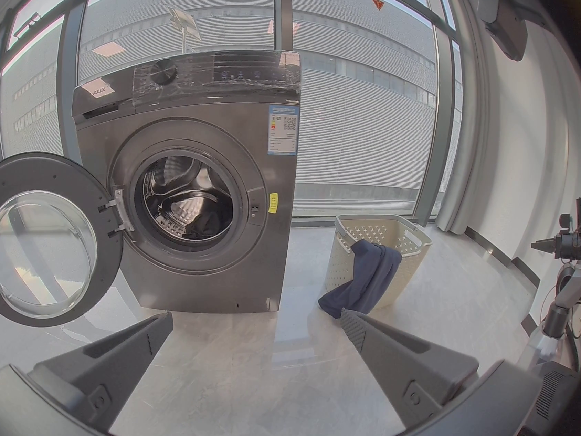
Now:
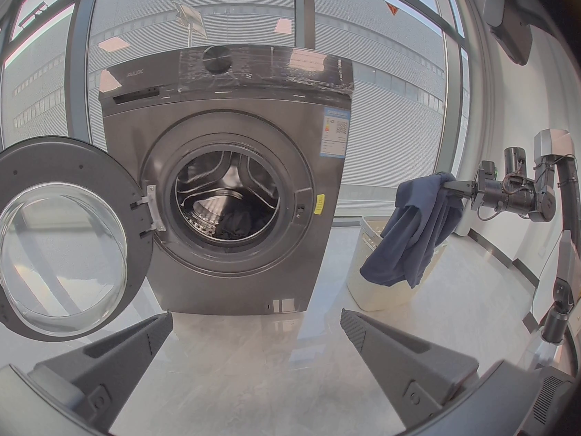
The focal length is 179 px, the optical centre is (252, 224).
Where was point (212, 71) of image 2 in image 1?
[159, 84]
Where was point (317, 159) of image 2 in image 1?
[265, 158]
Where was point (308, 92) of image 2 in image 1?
[251, 92]
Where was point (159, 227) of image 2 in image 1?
[128, 227]
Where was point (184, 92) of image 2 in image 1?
[138, 105]
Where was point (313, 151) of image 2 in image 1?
[261, 150]
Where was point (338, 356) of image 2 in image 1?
[307, 358]
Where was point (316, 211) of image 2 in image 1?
[271, 210]
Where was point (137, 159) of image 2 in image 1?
[106, 166]
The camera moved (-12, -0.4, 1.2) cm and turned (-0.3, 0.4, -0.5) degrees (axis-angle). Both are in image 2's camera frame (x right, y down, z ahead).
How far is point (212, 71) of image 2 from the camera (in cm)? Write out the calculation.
Match in image 1: (159, 84)
Lens distortion: too large to triangulate
Depth ≈ 28.2 cm
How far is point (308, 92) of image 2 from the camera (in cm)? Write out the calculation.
Match in image 1: (251, 92)
Lens distortion: too large to triangulate
Depth ≈ 31.4 cm
